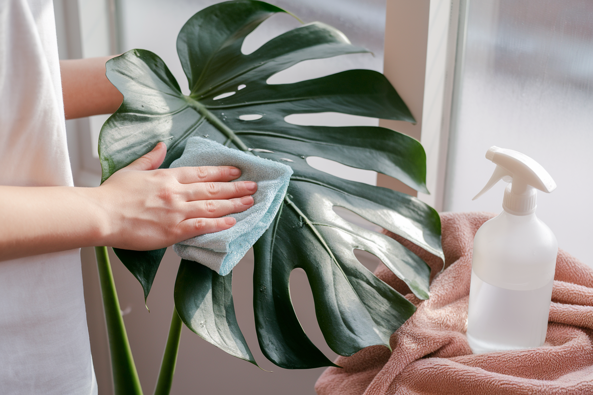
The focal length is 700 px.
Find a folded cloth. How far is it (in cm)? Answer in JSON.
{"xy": [246, 220], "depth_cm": 76.6}
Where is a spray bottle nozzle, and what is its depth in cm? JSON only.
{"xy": [518, 179], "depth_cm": 71.8}
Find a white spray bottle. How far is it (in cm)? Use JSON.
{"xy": [511, 261], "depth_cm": 73.4}
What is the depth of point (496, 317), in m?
0.775
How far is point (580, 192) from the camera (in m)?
0.972
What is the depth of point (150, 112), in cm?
84.4
